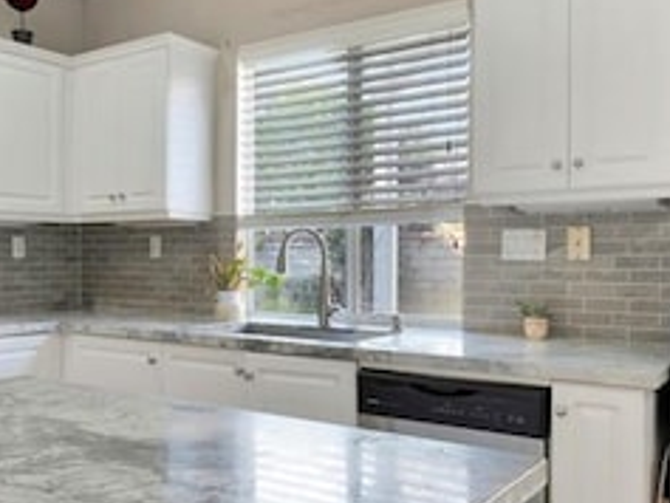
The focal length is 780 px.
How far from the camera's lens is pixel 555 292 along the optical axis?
2957 millimetres

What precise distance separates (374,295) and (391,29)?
113 cm

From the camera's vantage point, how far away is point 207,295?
3872mm

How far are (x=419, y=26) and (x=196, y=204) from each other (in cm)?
131

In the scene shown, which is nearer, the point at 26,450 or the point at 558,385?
the point at 26,450

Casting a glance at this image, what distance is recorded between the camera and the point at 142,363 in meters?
3.19

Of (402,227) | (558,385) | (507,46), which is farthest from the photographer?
(402,227)

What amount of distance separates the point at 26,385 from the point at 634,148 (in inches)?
75.7

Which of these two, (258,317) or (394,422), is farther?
(258,317)

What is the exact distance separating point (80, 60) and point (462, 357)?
2.55m

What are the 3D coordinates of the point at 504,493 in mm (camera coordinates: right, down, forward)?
(223, 328, 1076)

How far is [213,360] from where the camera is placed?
117 inches

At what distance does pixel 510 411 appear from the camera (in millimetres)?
2367

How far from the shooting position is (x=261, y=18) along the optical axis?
12.3 feet

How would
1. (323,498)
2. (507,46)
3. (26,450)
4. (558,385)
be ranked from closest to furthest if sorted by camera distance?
(323,498) < (26,450) < (558,385) < (507,46)

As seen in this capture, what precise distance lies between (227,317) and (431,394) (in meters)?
1.37

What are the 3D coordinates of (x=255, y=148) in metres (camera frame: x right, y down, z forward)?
(-0.40, -0.50, 3.81)

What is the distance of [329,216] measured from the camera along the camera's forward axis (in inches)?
139

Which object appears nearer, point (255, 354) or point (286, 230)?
point (255, 354)

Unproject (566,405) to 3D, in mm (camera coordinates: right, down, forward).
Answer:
(650, 444, 2303)

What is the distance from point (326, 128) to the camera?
3592mm

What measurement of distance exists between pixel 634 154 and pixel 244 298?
6.12ft

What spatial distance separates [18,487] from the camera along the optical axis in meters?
1.03
